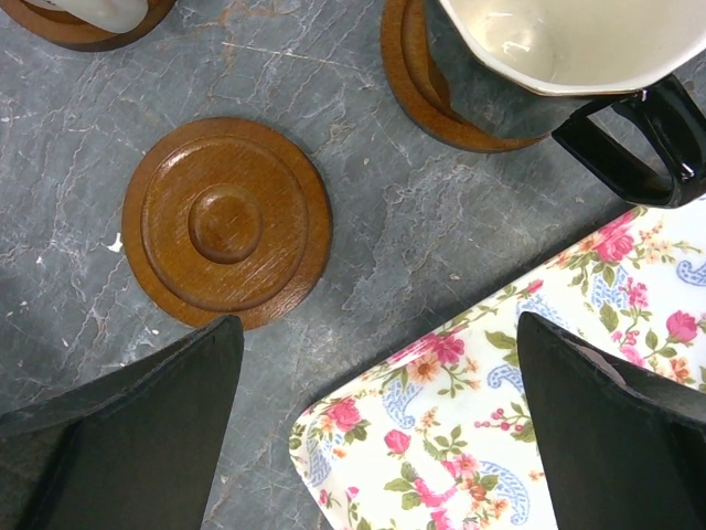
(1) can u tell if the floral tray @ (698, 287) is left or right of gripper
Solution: right
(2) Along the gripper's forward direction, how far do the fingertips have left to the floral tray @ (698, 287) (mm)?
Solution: 58
